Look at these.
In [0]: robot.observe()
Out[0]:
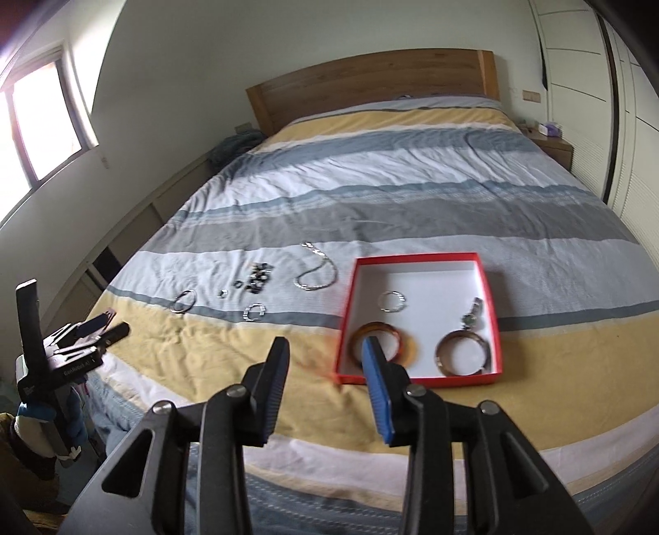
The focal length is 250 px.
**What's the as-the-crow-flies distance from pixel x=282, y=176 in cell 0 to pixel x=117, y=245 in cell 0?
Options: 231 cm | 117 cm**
117 cm

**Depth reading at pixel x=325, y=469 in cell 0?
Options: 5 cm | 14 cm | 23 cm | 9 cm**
23 cm

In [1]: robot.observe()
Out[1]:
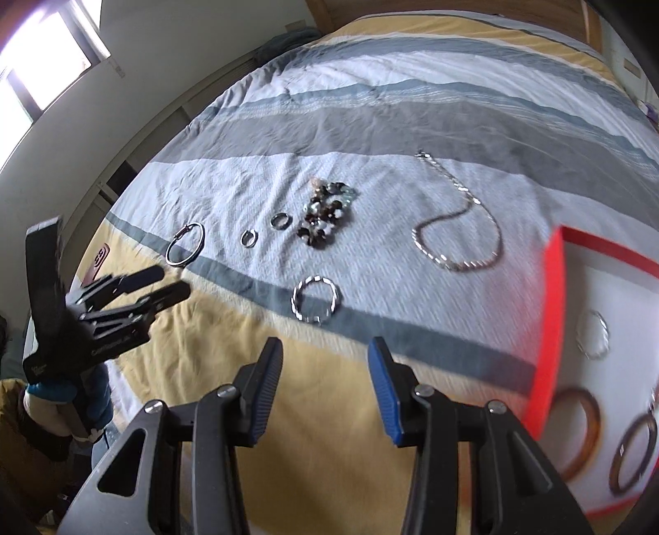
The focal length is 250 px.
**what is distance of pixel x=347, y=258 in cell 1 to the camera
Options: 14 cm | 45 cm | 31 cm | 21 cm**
21 cm

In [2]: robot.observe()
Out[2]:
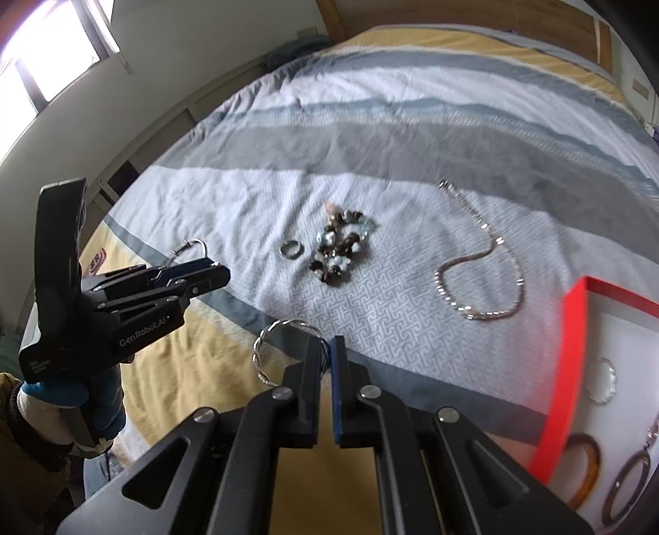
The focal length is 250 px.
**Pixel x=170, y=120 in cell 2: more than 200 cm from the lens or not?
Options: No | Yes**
No

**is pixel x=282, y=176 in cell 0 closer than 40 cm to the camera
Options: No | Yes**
No

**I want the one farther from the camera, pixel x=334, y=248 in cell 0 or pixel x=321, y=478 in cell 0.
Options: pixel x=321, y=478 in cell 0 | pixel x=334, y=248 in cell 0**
pixel x=334, y=248 in cell 0

